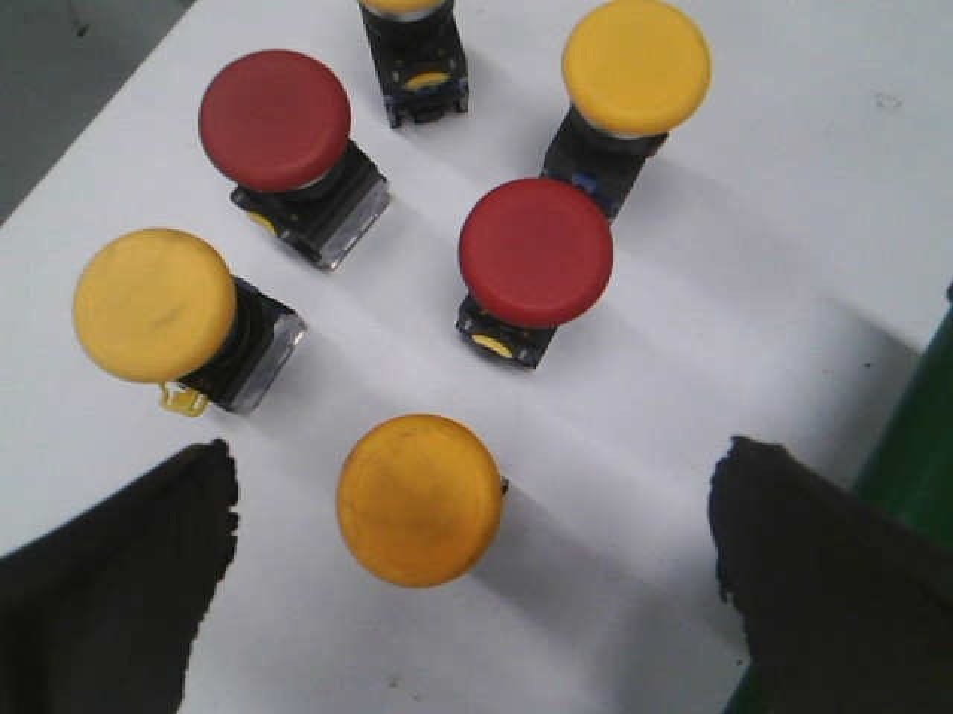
does the gripper need to shift right to line up with the red button @ (276, 110)
(yes/no)

No.

does the gripper need to shift right to line up with the yellow button @ (422, 484)
(yes/no)

No.

How much distance separates the camera from the red button @ (276, 110)? Answer in a sentence.

The red button @ (276, 110) sits about 18.5 centimetres away.

How far to go forward till I'm level with the yellow button @ (422, 484)? Tell me briefly.

About 4.6 centimetres, forward only.

I'm the arm. In my wrist camera, how far is the red button @ (276, 110) above or below where I'm pointing? Answer in a sentence.

Offset is 5.8 centimetres up.

